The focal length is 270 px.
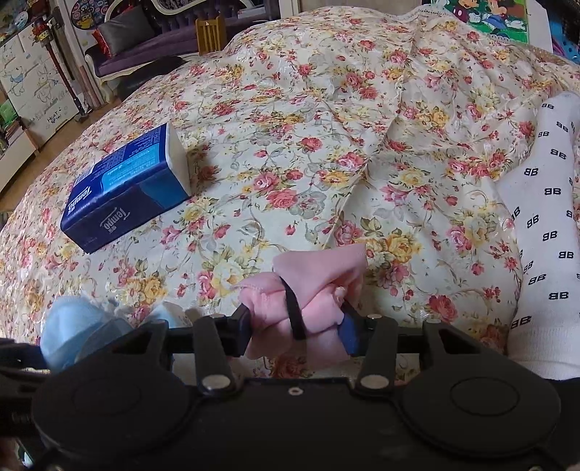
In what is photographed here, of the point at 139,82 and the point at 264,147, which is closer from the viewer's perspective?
the point at 264,147

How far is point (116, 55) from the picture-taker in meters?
1.212

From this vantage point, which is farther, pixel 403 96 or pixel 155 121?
pixel 155 121

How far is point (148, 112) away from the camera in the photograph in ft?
1.303

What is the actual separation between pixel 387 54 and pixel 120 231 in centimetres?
41.3

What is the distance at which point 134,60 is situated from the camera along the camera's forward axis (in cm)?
113.9

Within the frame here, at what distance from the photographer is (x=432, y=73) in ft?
0.929

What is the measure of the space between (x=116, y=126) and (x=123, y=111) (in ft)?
0.203

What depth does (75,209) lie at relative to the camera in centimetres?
20.7

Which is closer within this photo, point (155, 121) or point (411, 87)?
point (411, 87)

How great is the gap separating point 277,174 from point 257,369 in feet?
0.566

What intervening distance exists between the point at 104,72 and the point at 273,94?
74.23 inches

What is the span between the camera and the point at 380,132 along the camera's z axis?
0.274 metres

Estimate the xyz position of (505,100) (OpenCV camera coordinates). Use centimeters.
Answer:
(28.2, -18.9, 24.8)

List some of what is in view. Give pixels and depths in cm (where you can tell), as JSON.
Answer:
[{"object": "dark blue tissue pack", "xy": [127, 191], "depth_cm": 21.6}, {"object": "white cloth", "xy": [547, 232]}, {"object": "white cabinet", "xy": [54, 118]}]

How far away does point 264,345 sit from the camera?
0.121 m

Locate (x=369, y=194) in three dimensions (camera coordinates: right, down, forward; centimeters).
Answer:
(6.1, -3.8, 22.3)

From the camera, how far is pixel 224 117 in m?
0.339
